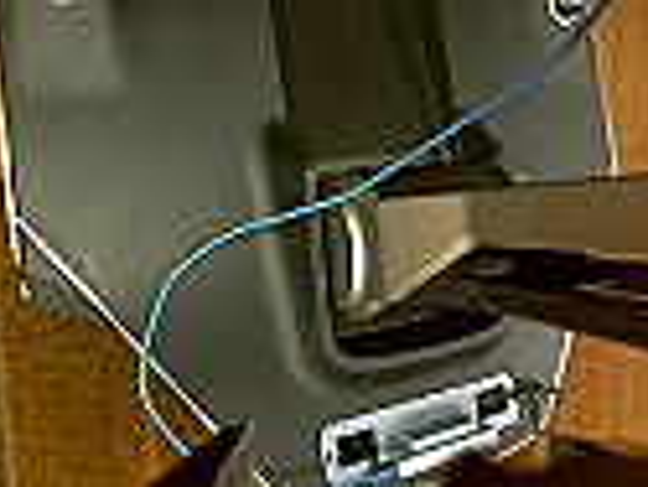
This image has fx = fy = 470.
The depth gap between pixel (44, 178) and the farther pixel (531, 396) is 15.6 cm.
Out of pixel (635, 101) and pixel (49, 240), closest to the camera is pixel (49, 240).
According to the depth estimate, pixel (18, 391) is 61.4 cm from the camera.
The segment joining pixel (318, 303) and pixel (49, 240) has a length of 21.3 cm.
